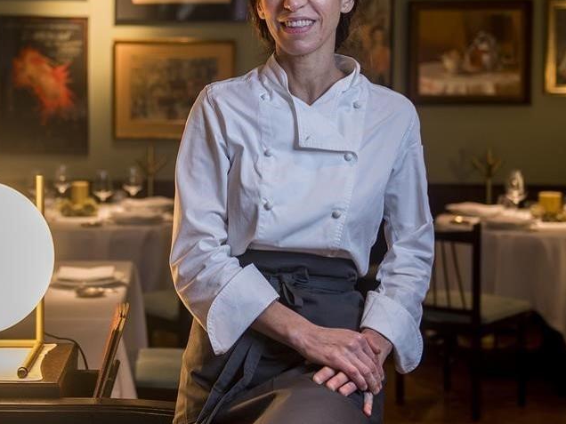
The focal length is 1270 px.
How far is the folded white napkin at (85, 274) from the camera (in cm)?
496.9
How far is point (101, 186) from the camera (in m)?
7.38
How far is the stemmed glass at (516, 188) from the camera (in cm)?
723.4
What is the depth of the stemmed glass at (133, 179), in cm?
740.6
